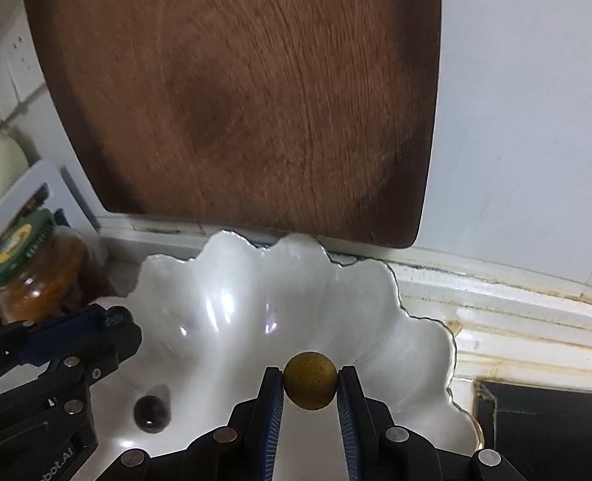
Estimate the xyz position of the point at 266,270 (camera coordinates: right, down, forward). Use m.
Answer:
(-0.023, 0.023, 0.237)

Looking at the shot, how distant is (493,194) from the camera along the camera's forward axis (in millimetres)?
161

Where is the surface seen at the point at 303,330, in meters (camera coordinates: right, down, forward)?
(0.005, 0.068, 0.229)

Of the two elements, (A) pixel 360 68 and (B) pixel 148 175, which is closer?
(A) pixel 360 68

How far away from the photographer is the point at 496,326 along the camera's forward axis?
211 mm

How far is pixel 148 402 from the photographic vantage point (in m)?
0.186

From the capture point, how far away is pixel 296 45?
0.380 feet

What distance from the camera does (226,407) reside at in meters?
0.200

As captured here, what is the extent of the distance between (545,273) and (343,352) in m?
0.169

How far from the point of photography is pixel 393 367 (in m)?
0.181

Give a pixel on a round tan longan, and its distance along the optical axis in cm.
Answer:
[310, 380], 10.4 cm

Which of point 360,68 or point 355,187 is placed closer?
point 360,68

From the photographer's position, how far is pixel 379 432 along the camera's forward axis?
2.68 inches

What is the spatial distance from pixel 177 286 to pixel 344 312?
0.434 feet

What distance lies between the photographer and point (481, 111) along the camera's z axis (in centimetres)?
13.2

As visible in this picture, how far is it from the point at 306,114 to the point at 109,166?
0.167 metres

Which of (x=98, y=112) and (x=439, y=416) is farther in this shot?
(x=98, y=112)
